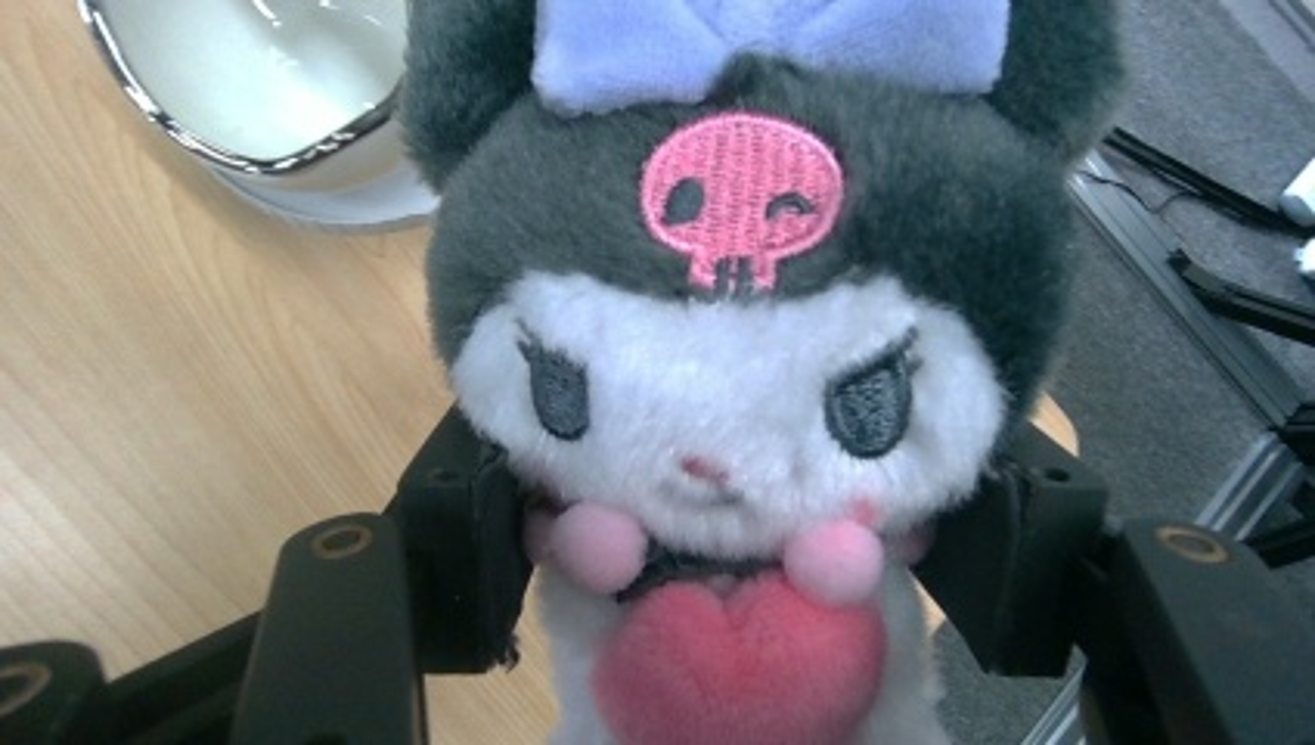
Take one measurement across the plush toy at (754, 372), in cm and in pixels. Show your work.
True span ≈ 6.5 cm
Edges: (451, 372), (1043, 372)
Span in the image = 1043 − 451 = 592 px
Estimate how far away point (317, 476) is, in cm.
30.4
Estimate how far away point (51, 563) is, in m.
0.284
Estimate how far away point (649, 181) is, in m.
0.066
